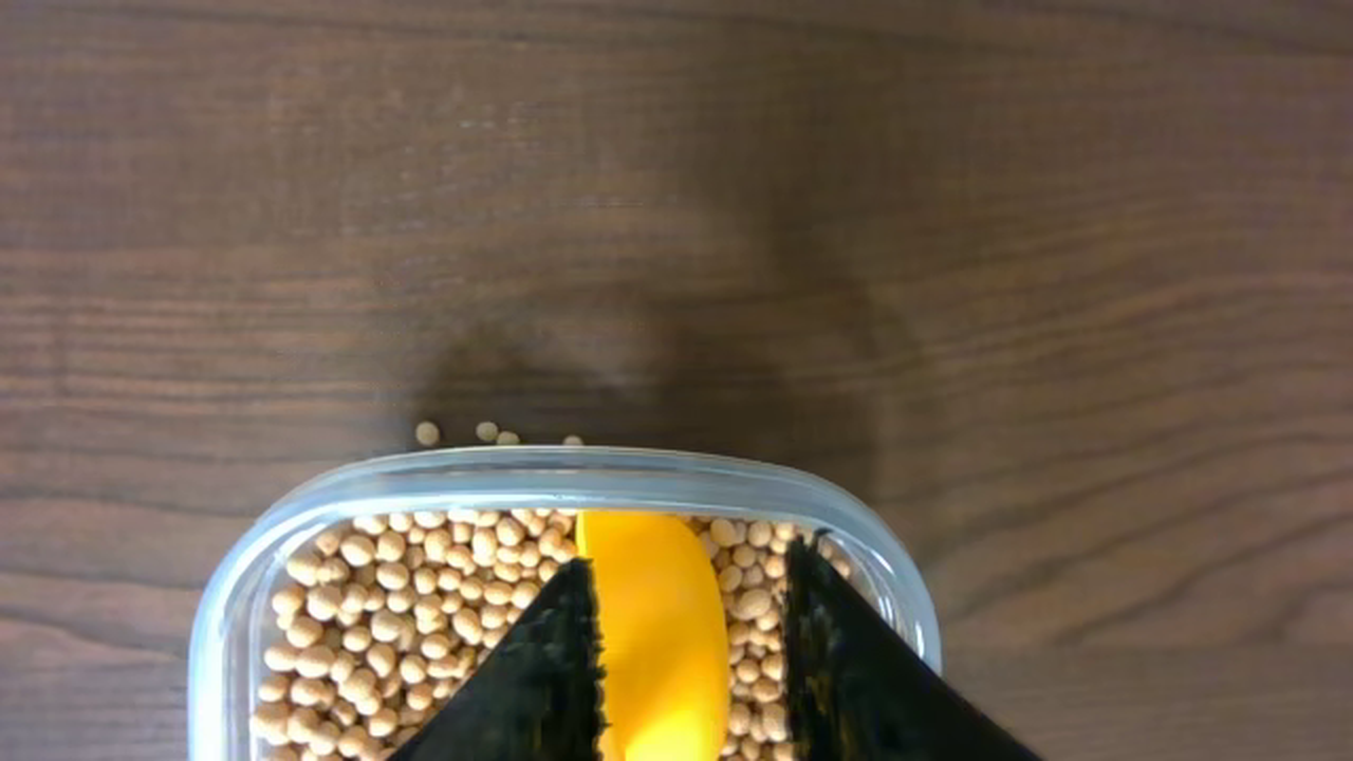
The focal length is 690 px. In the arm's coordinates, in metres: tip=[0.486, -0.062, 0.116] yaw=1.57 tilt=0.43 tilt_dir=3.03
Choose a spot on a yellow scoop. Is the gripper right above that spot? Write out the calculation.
Yellow scoop: pixel (660, 609)
Where the gripper would land: (656, 527)
Error right in the picture ≈ 0.001 m
Error up in the picture ≈ -0.016 m
Picture right, in the arm's axes = (cos(yaw), sin(yaw)) = (cos(1.57), sin(1.57)) = (0.001, 1.000)
Picture up, in the arm's axes = (-sin(yaw), cos(yaw)) = (-1.000, 0.001)
Move = error right × picture right + error up × picture up = 0.001 × (0.001, 1.000) + (-0.016) × (-1.000, 0.001) = (0.016, 0.001) m
Goal = tip + move = (0.486, -0.062) + (0.016, 0.001) = (0.502, -0.061) m
Length of the move = √(0.016² + 0.001²) = 0.016 m
Lined up (within 0.02 m)? 0.016 < 0.02, so yes
